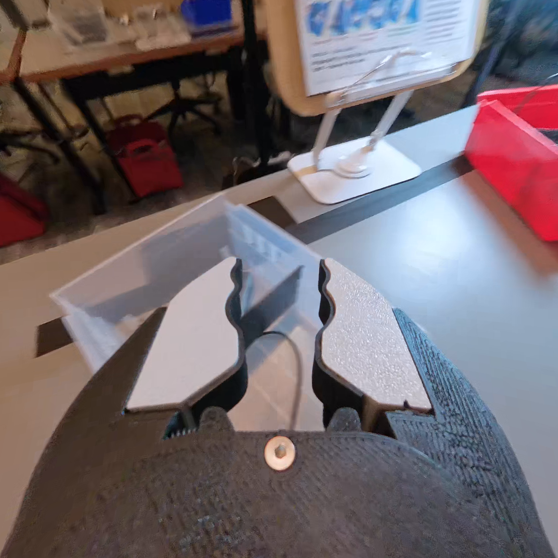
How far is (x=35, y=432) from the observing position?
0.273 metres

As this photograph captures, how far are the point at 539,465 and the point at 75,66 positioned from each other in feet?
5.412

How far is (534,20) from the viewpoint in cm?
288.3

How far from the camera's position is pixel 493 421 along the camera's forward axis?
59mm

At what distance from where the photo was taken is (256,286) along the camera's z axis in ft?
1.194

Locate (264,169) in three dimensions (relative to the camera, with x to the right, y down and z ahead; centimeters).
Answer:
(-9.1, -71.7, 166.9)

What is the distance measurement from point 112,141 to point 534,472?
2087 mm

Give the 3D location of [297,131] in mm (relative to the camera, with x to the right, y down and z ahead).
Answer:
(148, -1169, 2013)

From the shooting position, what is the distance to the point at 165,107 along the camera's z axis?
197.7cm

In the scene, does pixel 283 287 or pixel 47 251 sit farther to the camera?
pixel 47 251

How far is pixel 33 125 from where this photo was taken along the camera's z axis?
2302mm

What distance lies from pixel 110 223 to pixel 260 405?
1.650 meters

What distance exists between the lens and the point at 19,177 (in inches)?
72.30

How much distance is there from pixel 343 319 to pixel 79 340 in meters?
0.235

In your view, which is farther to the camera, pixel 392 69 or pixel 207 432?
pixel 392 69

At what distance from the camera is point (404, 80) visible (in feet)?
1.155

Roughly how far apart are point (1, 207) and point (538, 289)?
204.1 centimetres

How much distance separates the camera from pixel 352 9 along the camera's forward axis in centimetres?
30.8

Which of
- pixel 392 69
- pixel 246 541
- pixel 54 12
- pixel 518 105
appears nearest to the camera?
pixel 246 541

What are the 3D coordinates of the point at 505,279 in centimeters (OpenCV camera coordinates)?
(31.6, 0.1, 35.2)

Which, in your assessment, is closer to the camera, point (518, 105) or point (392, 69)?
point (392, 69)

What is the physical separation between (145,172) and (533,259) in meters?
1.729

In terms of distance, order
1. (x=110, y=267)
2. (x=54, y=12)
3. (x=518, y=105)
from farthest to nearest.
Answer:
(x=54, y=12), (x=518, y=105), (x=110, y=267)
